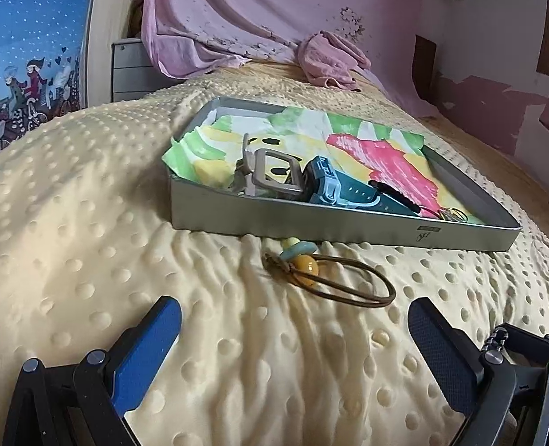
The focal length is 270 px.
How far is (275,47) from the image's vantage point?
1125 mm

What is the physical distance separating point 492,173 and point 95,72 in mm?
1679

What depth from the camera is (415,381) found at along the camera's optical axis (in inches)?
4.20

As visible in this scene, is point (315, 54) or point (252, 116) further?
point (315, 54)

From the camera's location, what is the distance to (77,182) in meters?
0.152

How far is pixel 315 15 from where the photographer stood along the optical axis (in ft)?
4.074

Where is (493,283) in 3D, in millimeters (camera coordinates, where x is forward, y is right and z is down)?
(173, 185, 52)

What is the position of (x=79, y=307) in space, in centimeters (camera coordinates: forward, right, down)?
(9.8, -9.1, 3.9)

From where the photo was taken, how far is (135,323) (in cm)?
10.1

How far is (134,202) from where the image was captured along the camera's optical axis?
17.0cm

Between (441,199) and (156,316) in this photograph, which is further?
(441,199)

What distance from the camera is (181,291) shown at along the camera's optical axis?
0.411ft

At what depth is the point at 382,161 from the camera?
13.95 inches

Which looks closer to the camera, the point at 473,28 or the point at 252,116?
the point at 252,116

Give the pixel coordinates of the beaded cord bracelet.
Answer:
(330,274)

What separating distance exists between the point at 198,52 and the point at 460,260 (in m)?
1.280

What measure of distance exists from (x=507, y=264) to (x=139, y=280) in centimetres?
31.2

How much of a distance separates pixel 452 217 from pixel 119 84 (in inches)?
57.18
